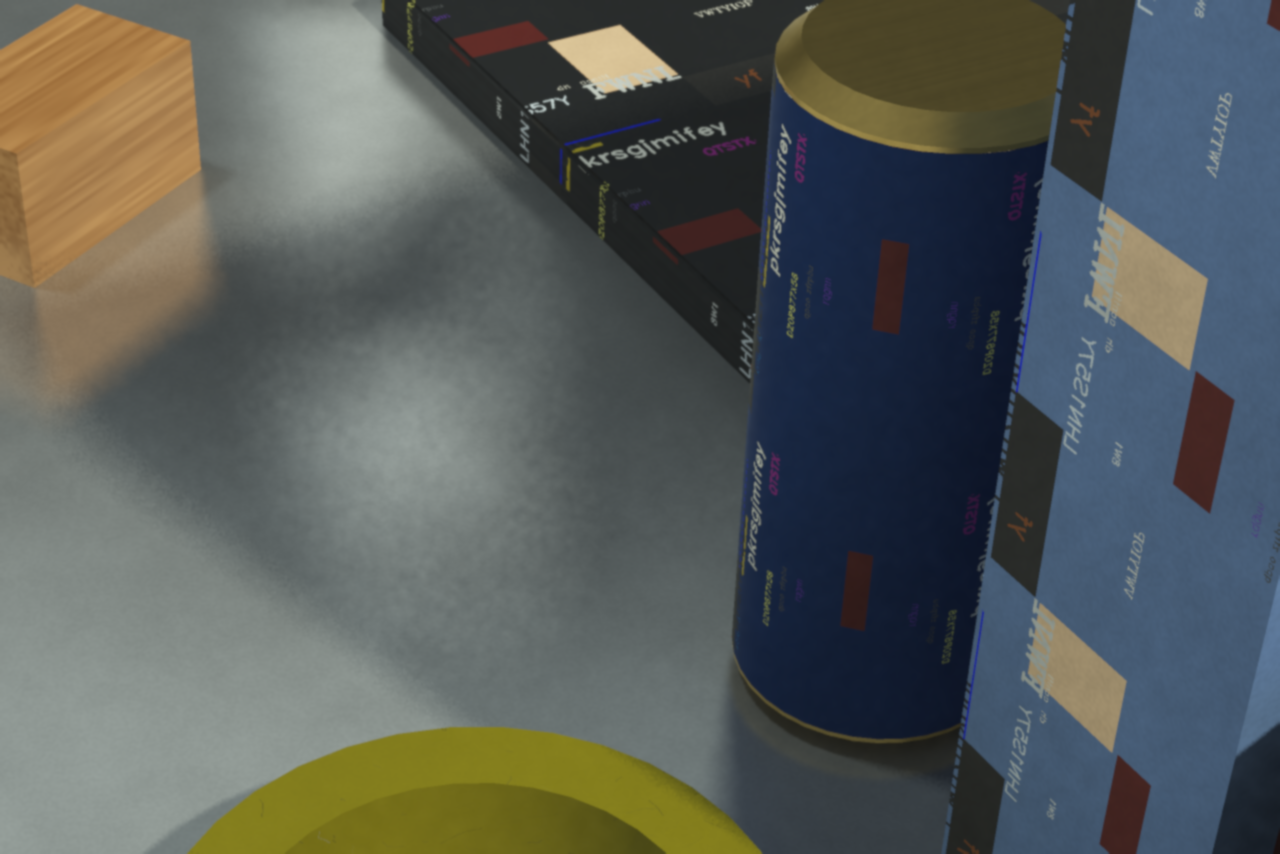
Input: Taking the can near [886, 352] as the reference, how far behind it is the block near [88, 135] in depth in centimeters? Format: JSON
Output: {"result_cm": 16.7}
Input: Camera-to-spot at pixel [13, 768] range in centimeters? Format: JSON
Output: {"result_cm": 45.4}
Input: What is the Euclidean distance between the can near [886, 352] and the block near [88, 135] in centimeters? Format: JSON
Output: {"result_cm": 24.2}
Input: What's the distance from my viewpoint to the spot at pixel [859, 7] in centimeters? Format: JSON
Output: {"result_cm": 41.3}
